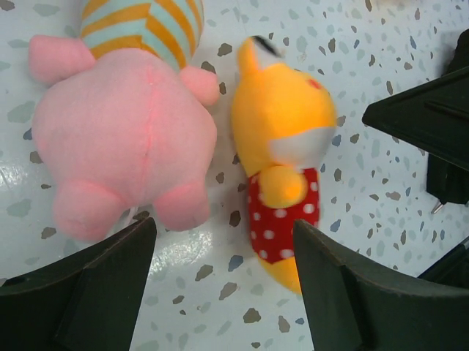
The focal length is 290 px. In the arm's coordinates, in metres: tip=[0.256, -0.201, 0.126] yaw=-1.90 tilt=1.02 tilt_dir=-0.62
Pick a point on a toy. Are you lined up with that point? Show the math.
Toy: pixel (124, 131)
Spot straight below the gripper: (197, 221)
Offset right in the image ~ -0.049 m
Offset up in the image ~ 0.050 m
Image right, in the arm's axes = (cos(yaw), sin(yaw)) = (cos(-1.90), sin(-1.90)) = (-0.323, -0.946)
Image up, in the arm's axes = (-sin(yaw), cos(yaw)) = (0.946, -0.323)
Move = offset right * image right + offset up * image up = -0.049 * (-0.323, -0.946) + 0.050 * (0.946, -0.323) = (0.063, 0.030) m
New position = tip + move = (0.256, -0.201) + (0.063, 0.030) = (0.319, -0.171) m
Distance to move = sqrt(0.063**2 + 0.030**2) = 0.070 m
Lined up (within 0.02 m)? 0.070 >= 0.02, so no
